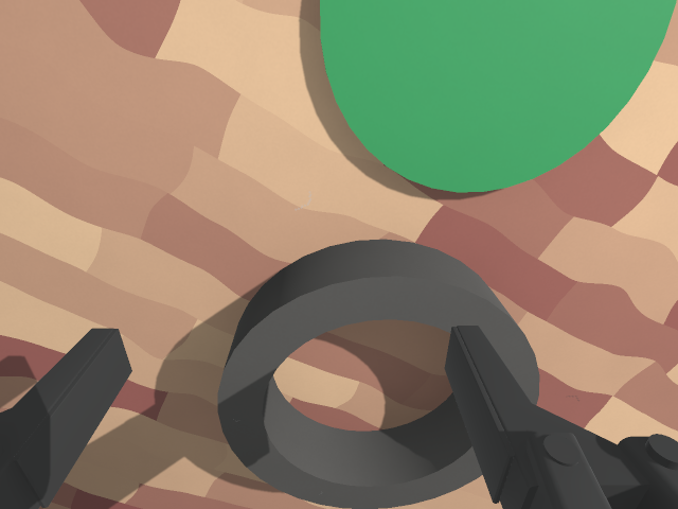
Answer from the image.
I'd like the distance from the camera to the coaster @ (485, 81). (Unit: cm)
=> 10.1
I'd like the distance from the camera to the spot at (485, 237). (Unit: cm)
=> 12.6
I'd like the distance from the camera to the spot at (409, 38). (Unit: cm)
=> 9.6
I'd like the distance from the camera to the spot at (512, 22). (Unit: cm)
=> 9.5
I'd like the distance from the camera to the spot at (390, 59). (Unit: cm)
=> 9.8
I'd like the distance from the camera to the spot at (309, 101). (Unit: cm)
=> 10.5
